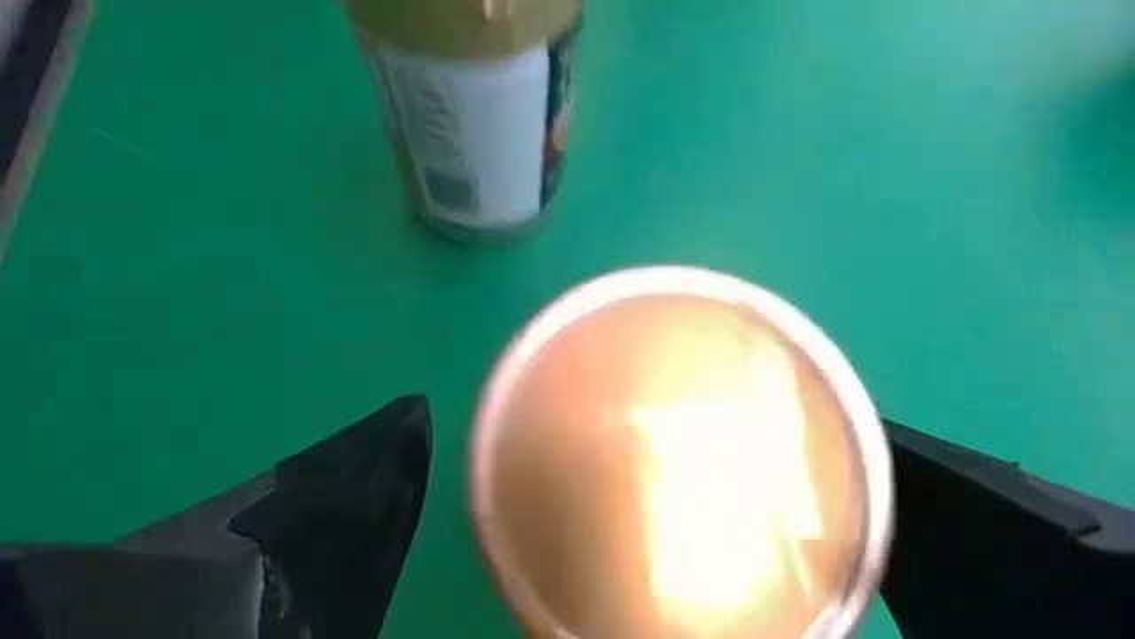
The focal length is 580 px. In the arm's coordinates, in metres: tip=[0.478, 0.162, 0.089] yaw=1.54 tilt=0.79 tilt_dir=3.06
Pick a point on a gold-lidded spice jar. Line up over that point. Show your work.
Gold-lidded spice jar: at (680, 449)
Going straight down, the gripper lands at: (629, 419)
Gap right in the image ≈ 0.002 m
Gap up in the image ≈ -0.012 m
Image right, in the arm's axes = (cos(yaw), sin(yaw)) = (cos(1.54), sin(1.54)) = (0.031, 1.000)
Image up, in the arm's axes = (-sin(yaw), cos(yaw)) = (-1.000, 0.031)
Move = gap right × image right + gap up × image up = 0.002 × (0.031, 1.000) + (-0.012) × (-1.000, 0.031) = (0.012, 0.002) m
Target = tip + move = (0.478, 0.162) + (0.012, 0.002) = (0.490, 0.164) m
Length of the move = √(0.012² + 0.002²) = 0.012 m
Lined up before the move (within 0.02 m)? 0.012 < 0.02, so yes
